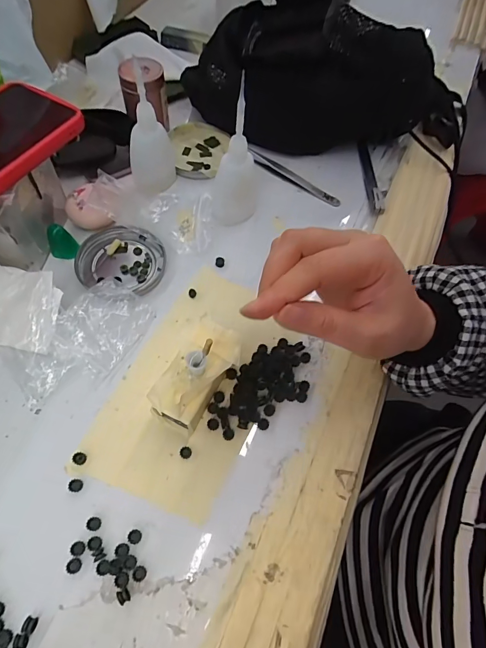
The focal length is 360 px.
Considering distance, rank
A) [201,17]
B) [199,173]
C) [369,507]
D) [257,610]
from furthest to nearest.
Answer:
[201,17] → [199,173] → [369,507] → [257,610]

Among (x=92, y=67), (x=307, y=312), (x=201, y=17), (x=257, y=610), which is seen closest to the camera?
(x=307, y=312)

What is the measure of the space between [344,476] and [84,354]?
221mm

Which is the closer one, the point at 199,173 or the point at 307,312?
the point at 307,312

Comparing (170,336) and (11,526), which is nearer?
(11,526)

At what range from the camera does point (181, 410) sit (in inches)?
9.51

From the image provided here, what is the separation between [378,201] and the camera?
15.34 inches

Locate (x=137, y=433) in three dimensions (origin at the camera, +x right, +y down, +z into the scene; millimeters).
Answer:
(-81, 84, 266)

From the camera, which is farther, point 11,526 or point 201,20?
point 201,20

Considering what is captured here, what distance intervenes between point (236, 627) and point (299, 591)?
0.045 metres

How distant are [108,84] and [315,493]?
508 millimetres

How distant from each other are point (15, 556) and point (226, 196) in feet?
1.063

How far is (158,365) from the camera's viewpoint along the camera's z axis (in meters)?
0.294

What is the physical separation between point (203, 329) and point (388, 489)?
242 millimetres

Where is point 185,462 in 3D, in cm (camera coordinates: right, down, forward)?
(-4.3, 10.2, 25.7)

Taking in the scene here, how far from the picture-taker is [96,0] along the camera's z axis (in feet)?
1.554

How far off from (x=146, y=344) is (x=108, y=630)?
0.640ft

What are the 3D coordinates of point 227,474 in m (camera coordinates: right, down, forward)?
(-0.012, 0.111, 0.257)

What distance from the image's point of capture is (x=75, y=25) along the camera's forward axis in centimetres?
46.9

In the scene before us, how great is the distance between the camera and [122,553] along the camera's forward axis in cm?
22.4

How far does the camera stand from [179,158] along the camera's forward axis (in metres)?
0.414

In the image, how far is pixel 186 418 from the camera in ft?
0.794

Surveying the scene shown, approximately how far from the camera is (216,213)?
35.7cm
